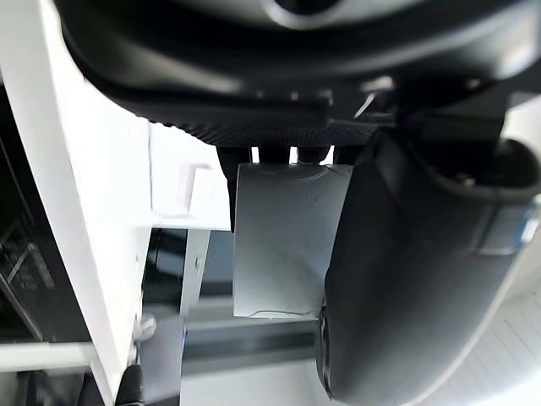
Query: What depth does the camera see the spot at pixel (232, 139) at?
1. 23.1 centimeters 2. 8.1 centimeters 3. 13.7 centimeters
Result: 2. 8.1 centimeters
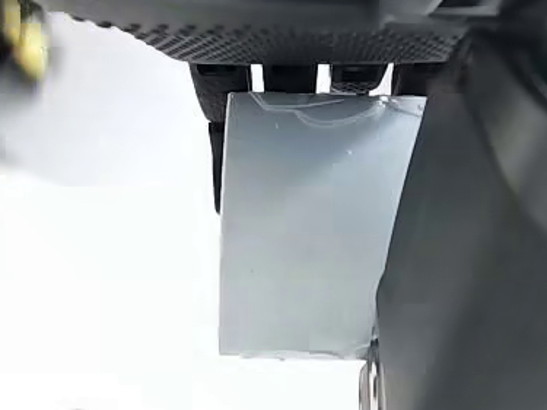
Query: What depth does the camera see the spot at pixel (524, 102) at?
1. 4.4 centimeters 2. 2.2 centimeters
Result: 1. 4.4 centimeters
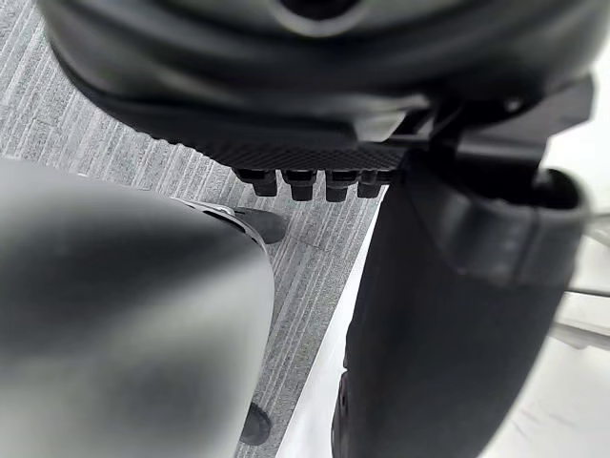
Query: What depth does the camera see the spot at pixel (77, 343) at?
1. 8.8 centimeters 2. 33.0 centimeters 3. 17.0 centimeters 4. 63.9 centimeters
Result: 1. 8.8 centimeters
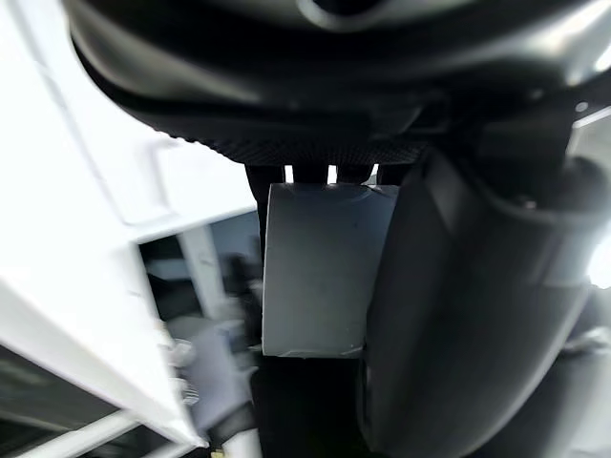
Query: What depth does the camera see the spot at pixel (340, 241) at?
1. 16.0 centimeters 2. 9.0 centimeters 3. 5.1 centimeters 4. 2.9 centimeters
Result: 2. 9.0 centimeters
